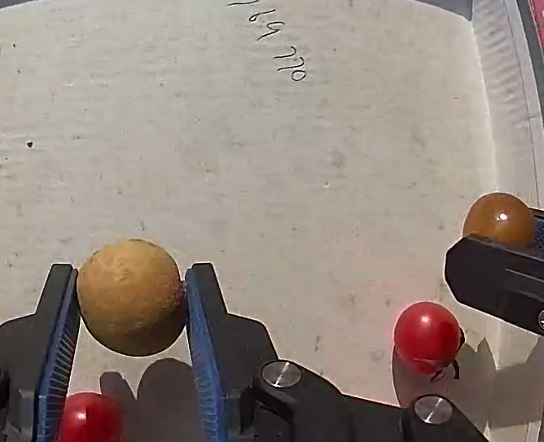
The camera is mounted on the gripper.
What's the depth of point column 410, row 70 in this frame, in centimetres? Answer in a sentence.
From where the picture was taken, point column 410, row 70 is about 17.3 cm away.
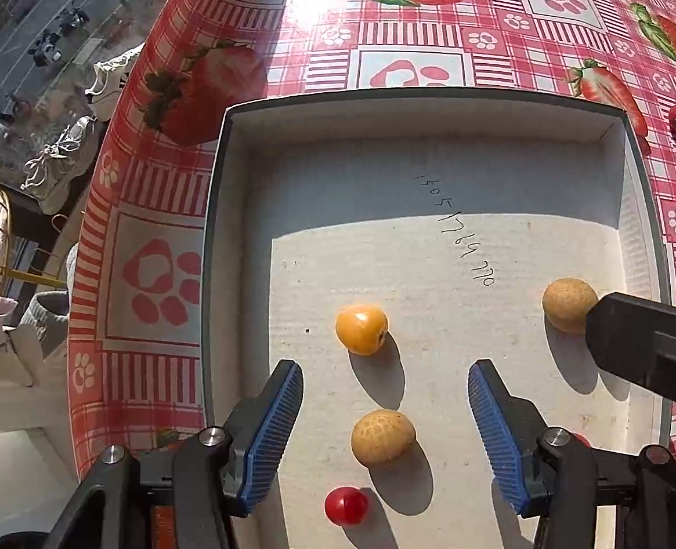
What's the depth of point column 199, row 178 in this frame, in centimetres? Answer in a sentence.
From where the picture was taken, point column 199, row 178 is about 18.7 cm away.
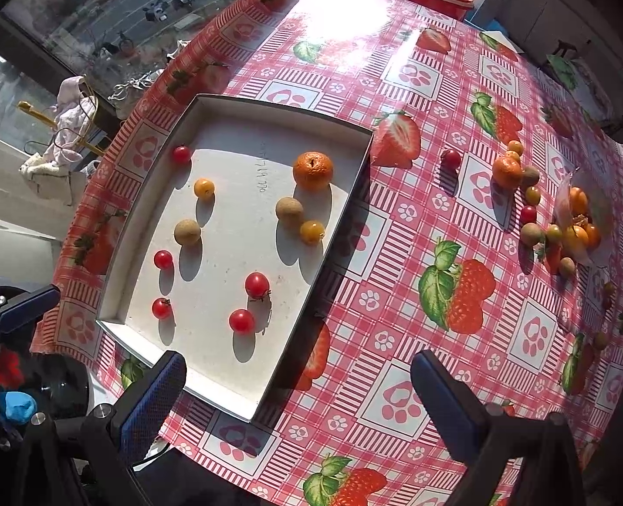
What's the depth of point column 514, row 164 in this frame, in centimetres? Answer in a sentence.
From where the picture was taken, point column 514, row 164 is about 22.1 cm away.
